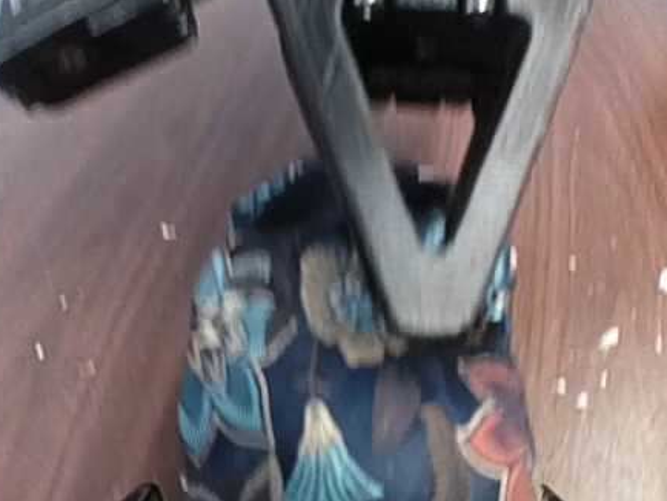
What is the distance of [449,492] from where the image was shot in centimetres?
7.1

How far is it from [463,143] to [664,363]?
114 mm

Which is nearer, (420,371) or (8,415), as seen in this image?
(420,371)

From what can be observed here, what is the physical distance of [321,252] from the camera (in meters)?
0.099

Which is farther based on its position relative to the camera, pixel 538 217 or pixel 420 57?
pixel 538 217

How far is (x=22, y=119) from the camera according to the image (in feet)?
0.938

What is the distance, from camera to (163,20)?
0.372ft

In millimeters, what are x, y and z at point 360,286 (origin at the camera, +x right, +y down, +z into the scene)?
(5, 7, 94)

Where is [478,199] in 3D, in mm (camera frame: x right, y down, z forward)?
(27, -10, 93)

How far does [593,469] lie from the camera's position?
0.114 meters

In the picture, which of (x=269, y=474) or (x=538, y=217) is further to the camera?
(x=538, y=217)

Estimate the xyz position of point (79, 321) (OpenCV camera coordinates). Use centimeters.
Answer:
(-9.2, 2.6, 17.0)

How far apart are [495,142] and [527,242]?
8.1 centimetres

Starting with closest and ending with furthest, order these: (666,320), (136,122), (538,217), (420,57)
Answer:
(420,57) → (666,320) → (538,217) → (136,122)

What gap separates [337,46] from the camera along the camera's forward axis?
9.1 centimetres

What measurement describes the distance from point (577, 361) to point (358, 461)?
9.0 centimetres

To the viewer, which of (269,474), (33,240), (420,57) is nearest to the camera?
(269,474)

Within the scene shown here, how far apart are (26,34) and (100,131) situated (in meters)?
0.163

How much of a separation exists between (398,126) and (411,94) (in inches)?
3.71

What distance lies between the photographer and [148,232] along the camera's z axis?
0.195 m

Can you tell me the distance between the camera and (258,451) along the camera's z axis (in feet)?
0.258

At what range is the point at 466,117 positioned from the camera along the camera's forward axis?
8.35 inches
